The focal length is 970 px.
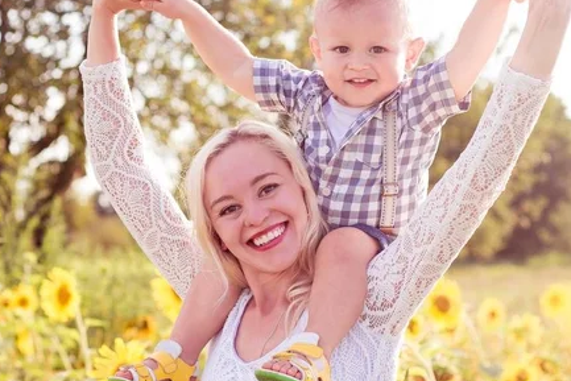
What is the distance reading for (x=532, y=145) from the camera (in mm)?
21236

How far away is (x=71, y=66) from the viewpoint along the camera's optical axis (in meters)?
12.2

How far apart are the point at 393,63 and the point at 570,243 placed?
29.9m

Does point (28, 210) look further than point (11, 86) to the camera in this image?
No

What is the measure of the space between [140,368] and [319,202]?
0.48m

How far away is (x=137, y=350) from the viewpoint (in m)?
2.56

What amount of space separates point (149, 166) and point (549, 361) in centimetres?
216

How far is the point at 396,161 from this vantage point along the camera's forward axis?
75.2 inches

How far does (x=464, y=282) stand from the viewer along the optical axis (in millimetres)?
17466

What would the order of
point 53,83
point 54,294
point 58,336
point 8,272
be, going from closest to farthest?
1. point 54,294
2. point 58,336
3. point 8,272
4. point 53,83

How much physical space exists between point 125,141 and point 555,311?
2884 millimetres

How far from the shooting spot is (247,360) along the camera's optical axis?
1752mm

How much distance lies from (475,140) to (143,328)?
2628 millimetres

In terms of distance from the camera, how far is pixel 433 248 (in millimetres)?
1658

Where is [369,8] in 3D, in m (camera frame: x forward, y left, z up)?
(2.00, -0.17, 0.37)

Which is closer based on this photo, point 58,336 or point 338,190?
point 338,190

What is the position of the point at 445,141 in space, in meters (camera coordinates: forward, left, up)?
(20.35, -3.31, 1.01)

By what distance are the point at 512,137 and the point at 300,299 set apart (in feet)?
1.61

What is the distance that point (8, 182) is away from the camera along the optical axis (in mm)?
5525

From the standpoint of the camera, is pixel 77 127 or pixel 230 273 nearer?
pixel 230 273

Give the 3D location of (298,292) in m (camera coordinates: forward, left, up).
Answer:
(1.78, -0.02, -0.19)

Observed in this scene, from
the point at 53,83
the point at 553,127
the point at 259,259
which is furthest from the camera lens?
the point at 553,127

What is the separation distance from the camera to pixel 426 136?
1.91 metres
